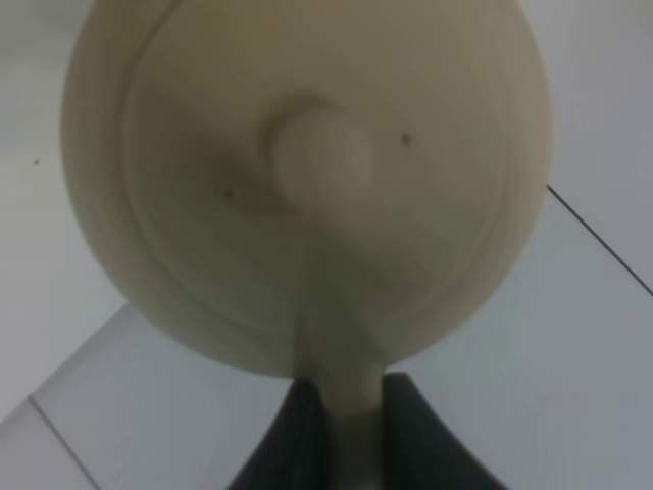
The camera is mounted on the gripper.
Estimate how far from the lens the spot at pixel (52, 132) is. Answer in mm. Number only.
242
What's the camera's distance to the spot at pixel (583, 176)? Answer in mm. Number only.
424
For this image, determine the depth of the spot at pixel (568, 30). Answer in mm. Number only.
417
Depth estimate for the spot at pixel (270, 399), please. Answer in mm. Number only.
497
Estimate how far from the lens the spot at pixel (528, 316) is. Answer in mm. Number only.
449
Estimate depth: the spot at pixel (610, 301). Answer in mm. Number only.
438
